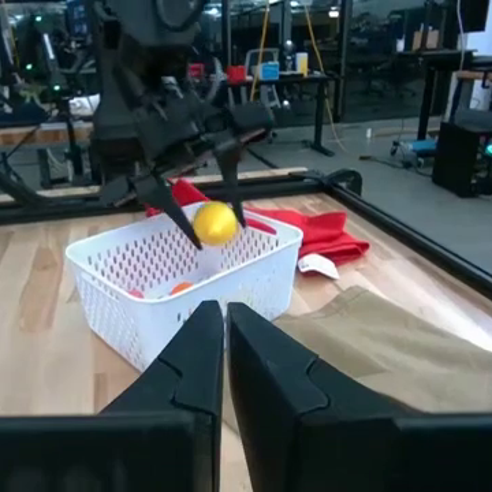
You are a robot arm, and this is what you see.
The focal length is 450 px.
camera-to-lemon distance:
42 centimetres.
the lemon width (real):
4 centimetres.
